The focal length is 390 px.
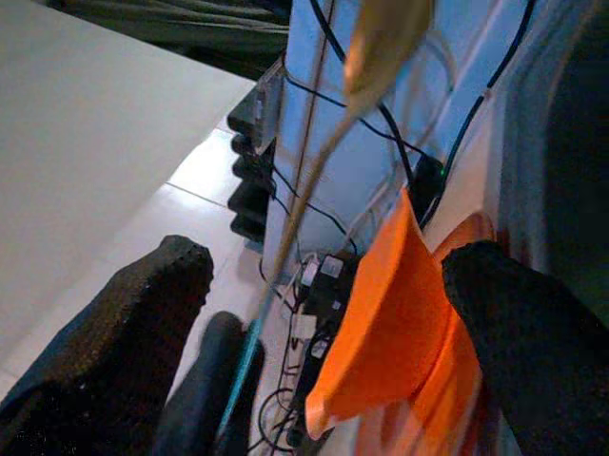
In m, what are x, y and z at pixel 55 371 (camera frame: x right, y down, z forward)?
(-0.037, 0.023, 0.055)

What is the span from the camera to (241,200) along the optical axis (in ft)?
2.692

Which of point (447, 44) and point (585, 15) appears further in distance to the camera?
point (447, 44)

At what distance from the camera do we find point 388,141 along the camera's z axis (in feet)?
1.673

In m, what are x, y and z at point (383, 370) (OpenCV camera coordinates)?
(0.047, 0.090, 0.225)

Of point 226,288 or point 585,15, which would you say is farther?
point 226,288

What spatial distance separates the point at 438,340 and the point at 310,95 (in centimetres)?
37.1

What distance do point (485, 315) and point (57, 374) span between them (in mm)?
79

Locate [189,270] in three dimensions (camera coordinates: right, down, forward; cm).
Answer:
(-2.7, 1.2, 8.7)

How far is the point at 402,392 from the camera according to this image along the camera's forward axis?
0.249m

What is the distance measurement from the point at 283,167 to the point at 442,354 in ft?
1.413

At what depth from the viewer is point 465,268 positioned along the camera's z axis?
0.089m

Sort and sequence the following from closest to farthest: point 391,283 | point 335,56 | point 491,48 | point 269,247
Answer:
point 391,283
point 491,48
point 335,56
point 269,247

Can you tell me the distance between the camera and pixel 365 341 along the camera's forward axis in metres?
0.209

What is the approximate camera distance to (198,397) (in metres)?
0.128

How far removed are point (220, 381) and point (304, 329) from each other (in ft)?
1.972

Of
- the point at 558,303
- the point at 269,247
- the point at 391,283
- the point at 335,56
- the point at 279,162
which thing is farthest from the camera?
the point at 269,247

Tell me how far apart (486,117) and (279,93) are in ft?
0.864

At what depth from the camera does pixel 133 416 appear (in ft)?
0.208

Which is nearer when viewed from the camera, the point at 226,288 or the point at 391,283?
the point at 391,283

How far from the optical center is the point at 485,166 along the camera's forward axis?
327 millimetres

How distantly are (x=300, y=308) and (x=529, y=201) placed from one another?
1.825 ft

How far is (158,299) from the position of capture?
0.073m
